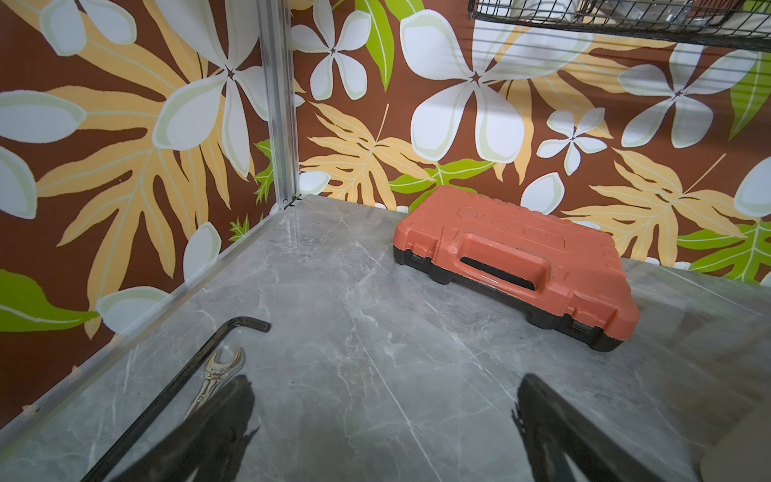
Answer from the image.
### Give me the side offset to the small wrench, measured from the fingertips. (in centimeters) No need to be exact.
left by 14cm

### Give me the side offset to the orange toolcase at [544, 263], measured from the fingertips. (in centimeters) No need to be exact.
right by 19cm

### Still short of the orange toolcase after the jaws advance 40cm straight ahead?
no

